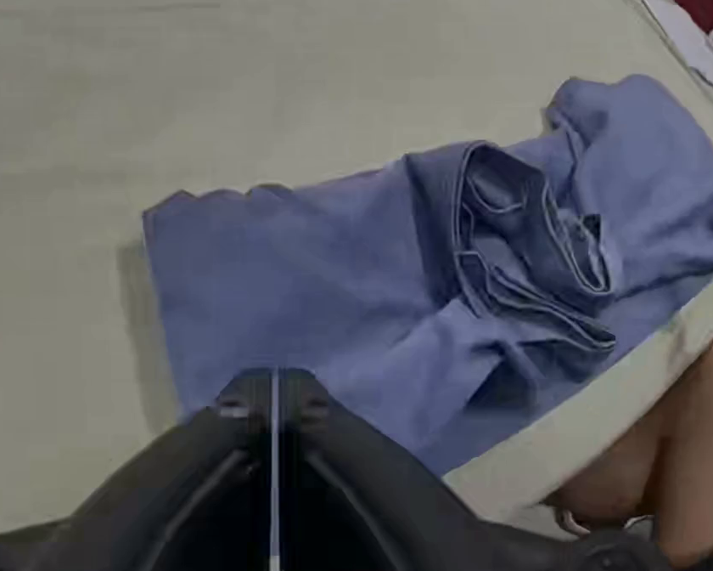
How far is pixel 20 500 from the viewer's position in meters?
0.145

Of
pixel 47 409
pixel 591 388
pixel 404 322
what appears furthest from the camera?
pixel 591 388

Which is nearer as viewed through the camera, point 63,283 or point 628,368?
point 63,283

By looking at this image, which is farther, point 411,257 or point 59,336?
point 411,257

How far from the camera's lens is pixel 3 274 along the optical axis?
171 millimetres

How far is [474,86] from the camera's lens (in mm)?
326

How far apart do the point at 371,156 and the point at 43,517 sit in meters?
0.235

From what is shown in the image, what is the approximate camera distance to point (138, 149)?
21.7 centimetres

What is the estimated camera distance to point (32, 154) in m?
0.195

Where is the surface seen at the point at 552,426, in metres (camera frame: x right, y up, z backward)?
(0.100, -0.076, -0.236)

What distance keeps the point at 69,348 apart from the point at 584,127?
341mm

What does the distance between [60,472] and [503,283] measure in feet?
0.690

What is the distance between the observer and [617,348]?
0.842ft

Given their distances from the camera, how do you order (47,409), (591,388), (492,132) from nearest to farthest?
(47,409) → (591,388) → (492,132)

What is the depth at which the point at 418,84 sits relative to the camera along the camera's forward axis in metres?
0.305

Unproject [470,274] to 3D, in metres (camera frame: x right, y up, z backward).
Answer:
(0.055, 0.004, -0.230)

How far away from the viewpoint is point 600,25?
18.54 inches

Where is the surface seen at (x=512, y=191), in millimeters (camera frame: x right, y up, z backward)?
(85, 47, -250)

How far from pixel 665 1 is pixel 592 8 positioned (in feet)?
0.965

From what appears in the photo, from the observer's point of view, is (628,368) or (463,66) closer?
(628,368)

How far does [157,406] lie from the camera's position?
17.9 centimetres

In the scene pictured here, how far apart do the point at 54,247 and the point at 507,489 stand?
0.766ft

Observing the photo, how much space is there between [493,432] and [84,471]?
6.85 inches
